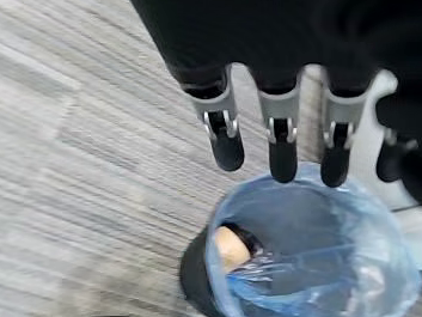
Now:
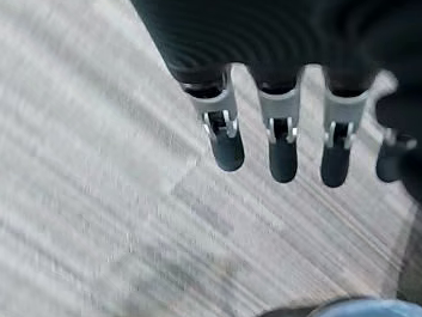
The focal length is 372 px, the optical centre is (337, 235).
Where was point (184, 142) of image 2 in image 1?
[51, 83]
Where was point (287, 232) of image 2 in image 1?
[196, 154]
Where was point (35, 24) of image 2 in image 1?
out of view
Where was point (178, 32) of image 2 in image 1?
on the gripper
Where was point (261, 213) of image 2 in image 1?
[163, 140]
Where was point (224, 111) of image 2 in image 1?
on the gripper
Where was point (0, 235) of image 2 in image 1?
out of view
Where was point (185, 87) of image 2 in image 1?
on the gripper
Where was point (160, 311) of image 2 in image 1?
[89, 260]
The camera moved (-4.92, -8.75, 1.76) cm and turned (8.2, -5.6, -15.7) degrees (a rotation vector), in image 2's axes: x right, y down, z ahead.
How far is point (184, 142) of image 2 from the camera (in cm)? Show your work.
In image 1: (51, 83)
Lens distortion: small
With the camera's turn undone = (51, 83) rotated by (-8.2, 5.6, 15.7) degrees = (156, 91)
Shift in y = 91 - 142 = -51 px
Pixels from centre = 91 - 235 = -144 px
Depth = (focal length · move down - pixels from centre · move ahead) / shift = (372 · (-8.75) - (-144) · 1.76) / (-51) = (-3255 - (-253.44)) / (-51) = -3001.56 / (-51) = 58.9 cm
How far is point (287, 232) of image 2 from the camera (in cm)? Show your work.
In image 1: (196, 154)
Lens distortion: small
With the camera's turn undone = (196, 154) rotated by (-8.2, 5.6, 15.7) degrees = (257, 181)
Shift in y = 181 - 232 = -51 px
Pixels from centre = 181 - 235 = -54 px
Depth = (focal length · move down - pixels from centre · move ahead) / shift = (372 · (-8.75) - (-54) · 1.76) / (-51) = (-3255 - (-95.04)) / (-51) = -3159.96 / (-51) = 62.0 cm
